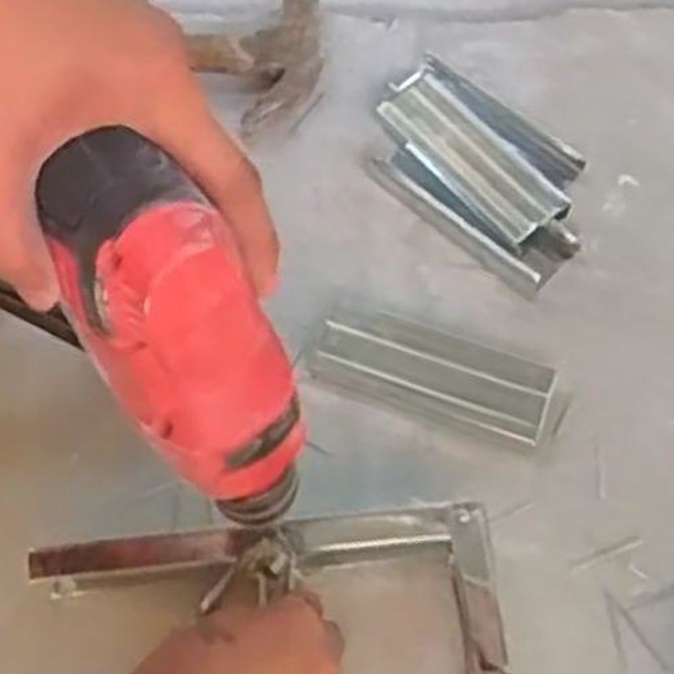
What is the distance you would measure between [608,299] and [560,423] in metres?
0.095

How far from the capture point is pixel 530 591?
569mm

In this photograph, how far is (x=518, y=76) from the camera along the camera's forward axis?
2.388ft

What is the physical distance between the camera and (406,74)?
0.713m

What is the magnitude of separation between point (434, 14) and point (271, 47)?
150 millimetres

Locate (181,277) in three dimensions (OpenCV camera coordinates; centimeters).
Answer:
(-4.6, -1.8, 29.7)

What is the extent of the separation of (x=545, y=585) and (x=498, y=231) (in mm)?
221

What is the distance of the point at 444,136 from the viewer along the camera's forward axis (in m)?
0.685

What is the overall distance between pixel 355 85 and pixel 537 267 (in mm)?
187

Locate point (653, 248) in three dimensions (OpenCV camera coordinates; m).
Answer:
(0.201, -0.057, 0.663)

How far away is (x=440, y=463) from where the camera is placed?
23.53 inches

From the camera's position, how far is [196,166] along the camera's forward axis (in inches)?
12.65

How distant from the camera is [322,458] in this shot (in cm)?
60.2

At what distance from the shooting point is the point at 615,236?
26.29 inches

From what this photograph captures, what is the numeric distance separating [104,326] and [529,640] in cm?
33.6

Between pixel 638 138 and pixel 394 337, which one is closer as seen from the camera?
pixel 394 337

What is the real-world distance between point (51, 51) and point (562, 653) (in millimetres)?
414

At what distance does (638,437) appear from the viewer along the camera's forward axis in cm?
60.8

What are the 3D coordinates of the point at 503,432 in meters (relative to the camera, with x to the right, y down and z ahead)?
(0.095, 0.054, 0.600)

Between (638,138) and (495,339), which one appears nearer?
(495,339)
